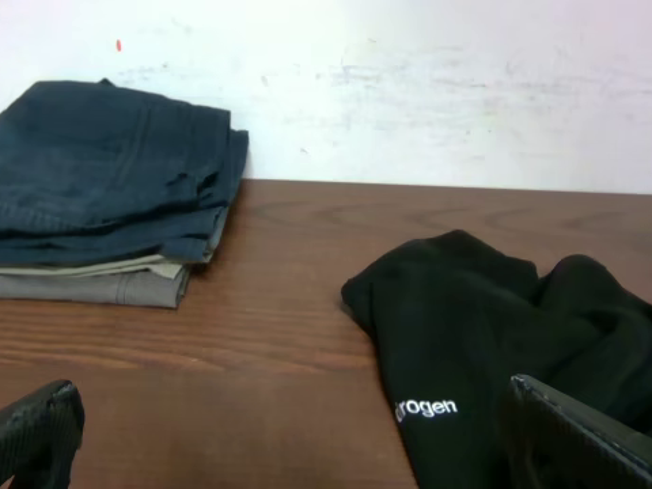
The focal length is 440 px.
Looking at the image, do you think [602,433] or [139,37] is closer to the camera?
[602,433]

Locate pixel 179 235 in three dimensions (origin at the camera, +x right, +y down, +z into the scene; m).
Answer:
(-0.130, -0.008, 0.381)

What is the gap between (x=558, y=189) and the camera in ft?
2.153

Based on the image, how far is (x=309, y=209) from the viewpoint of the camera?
0.543m

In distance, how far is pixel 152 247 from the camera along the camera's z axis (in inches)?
14.36

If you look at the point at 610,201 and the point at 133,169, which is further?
the point at 610,201

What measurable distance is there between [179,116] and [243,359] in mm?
320

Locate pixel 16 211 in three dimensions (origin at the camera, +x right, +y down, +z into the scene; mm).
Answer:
(-263, -28, 354)

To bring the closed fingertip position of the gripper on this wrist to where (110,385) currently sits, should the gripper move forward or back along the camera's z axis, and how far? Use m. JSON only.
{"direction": "forward", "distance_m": 0.197}

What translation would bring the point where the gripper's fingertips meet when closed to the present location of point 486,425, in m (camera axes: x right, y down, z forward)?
(0.111, 0.083, 0.195)

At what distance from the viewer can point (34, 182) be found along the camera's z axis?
0.396 meters

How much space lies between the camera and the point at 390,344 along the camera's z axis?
13.22 inches

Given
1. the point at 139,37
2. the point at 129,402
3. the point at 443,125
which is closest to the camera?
the point at 129,402

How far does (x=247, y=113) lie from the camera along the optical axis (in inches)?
22.23

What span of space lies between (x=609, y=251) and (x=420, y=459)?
1.235 ft

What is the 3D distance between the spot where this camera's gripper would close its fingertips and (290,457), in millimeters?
193

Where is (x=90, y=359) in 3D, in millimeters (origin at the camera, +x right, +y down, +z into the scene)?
(-173, 84, 310)

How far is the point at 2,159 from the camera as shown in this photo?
40.9cm

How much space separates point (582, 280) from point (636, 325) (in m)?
0.068

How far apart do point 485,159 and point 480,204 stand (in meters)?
0.071

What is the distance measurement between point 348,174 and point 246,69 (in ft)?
0.631

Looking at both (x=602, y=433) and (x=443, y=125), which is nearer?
(x=602, y=433)

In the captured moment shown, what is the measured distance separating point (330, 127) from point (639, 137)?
16.43 inches

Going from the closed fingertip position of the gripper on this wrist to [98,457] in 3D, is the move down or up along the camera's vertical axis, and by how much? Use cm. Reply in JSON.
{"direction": "down", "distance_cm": 9.1}

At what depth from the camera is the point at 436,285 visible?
0.386 metres

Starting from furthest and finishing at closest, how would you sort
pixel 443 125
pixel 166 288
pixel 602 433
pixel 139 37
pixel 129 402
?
pixel 443 125
pixel 139 37
pixel 166 288
pixel 129 402
pixel 602 433

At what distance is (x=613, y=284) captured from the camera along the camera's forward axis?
1.348 ft
